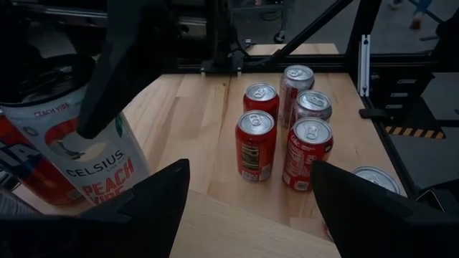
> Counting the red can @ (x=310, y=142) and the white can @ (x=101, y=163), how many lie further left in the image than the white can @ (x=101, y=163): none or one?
None
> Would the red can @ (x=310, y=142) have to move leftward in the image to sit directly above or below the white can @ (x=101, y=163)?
Yes
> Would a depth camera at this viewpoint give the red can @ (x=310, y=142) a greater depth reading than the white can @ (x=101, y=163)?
Yes
